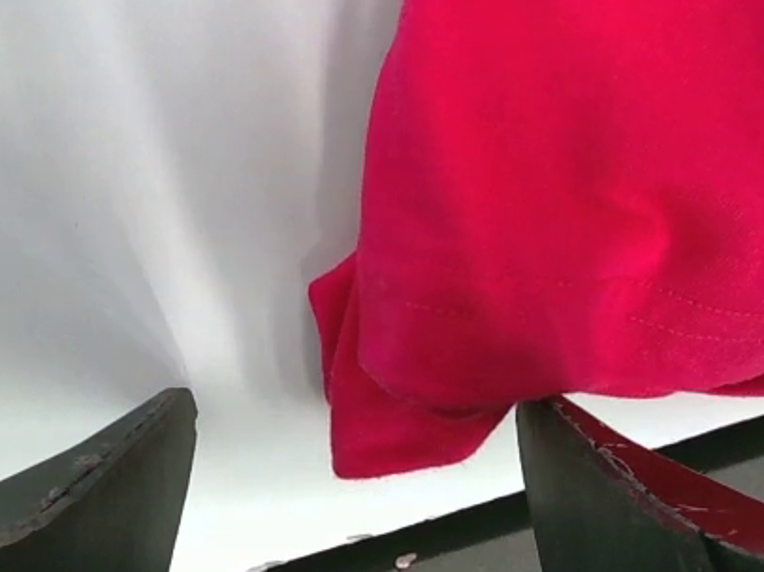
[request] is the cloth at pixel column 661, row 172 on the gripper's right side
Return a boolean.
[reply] true
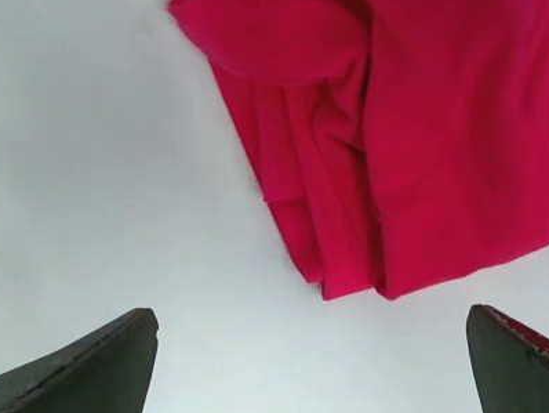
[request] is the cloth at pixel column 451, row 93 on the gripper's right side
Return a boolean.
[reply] true
